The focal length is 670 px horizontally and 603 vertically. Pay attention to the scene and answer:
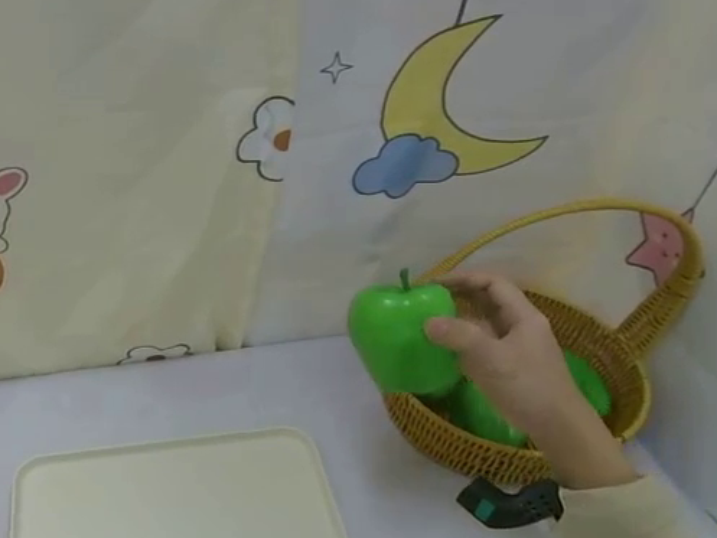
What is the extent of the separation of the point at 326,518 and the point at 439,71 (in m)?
0.453

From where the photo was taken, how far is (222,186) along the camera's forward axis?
59.5 centimetres

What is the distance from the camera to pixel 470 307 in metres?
0.534

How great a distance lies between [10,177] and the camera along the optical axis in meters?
0.481

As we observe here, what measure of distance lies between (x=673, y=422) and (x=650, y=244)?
19.2 cm

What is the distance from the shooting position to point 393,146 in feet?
2.167

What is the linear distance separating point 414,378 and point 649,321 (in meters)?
0.347

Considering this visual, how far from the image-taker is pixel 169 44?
485 mm

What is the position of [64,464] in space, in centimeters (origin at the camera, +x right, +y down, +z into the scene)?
(-28.5, 21.6, 61.2)

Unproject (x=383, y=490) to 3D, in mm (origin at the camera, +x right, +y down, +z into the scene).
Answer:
(24, 238, 663)

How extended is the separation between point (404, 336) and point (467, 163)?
0.973 feet

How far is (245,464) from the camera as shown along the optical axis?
0.655m

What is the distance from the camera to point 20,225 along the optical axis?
51.9 centimetres

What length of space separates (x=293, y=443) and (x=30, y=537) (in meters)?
0.273

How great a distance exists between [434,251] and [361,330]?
29.2cm

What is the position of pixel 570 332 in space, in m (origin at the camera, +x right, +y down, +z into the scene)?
(0.228, 0.081, 0.825)

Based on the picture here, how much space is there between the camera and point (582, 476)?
1.550ft

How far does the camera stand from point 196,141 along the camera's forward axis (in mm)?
553
